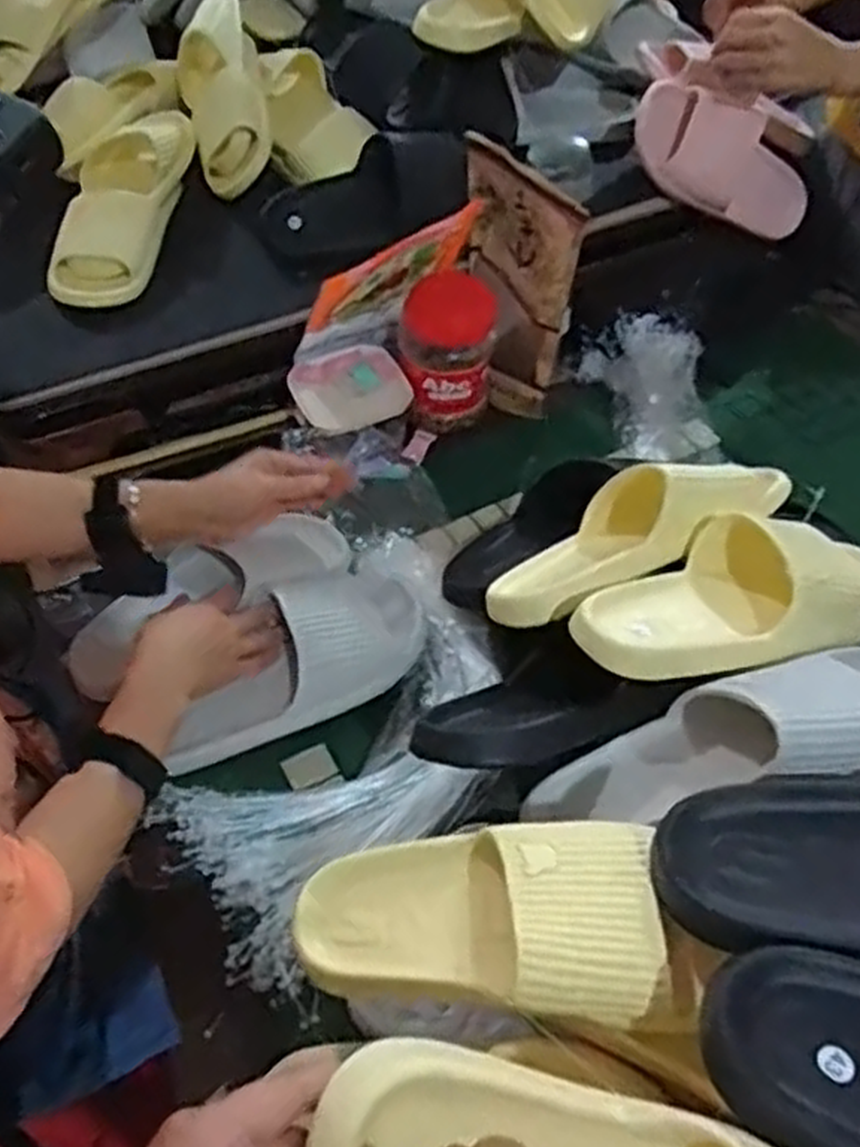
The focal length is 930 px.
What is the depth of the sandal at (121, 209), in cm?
101.5
